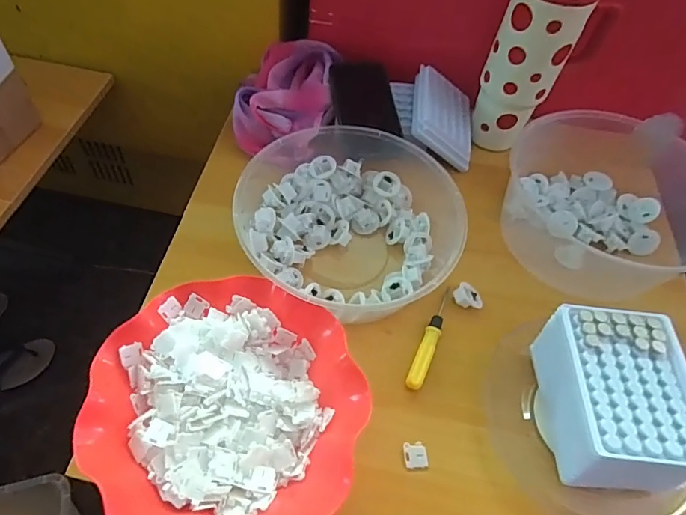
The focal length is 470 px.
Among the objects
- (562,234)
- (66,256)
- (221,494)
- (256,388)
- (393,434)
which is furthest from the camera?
(66,256)

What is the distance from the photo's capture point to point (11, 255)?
100.3cm

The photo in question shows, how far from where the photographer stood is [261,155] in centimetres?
53.3

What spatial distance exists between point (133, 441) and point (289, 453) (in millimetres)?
130

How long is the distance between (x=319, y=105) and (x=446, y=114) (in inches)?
6.58

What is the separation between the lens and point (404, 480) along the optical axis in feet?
1.476

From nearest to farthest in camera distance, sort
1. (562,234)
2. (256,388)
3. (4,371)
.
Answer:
1. (256,388)
2. (562,234)
3. (4,371)

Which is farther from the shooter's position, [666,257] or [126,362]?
[666,257]

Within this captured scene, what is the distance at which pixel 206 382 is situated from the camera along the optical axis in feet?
1.277

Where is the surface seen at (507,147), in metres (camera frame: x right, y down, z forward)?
(0.219, -0.147, 0.652)

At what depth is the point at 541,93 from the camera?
1.954 ft

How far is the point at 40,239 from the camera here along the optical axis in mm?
1039

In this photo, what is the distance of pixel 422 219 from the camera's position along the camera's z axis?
55.4cm

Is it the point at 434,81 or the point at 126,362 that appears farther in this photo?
the point at 434,81

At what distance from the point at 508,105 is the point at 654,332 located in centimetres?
31.9

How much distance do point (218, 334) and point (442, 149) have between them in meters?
0.376

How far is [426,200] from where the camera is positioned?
24.48 inches

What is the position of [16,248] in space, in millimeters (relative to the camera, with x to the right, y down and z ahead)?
(-748, -20, 1009)

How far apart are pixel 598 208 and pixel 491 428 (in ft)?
1.047

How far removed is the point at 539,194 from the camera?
1.984 feet

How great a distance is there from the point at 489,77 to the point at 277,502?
1.769 feet

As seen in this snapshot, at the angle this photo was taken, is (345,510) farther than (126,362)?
Yes

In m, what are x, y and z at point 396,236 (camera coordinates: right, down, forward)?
(0.061, -0.024, 0.549)
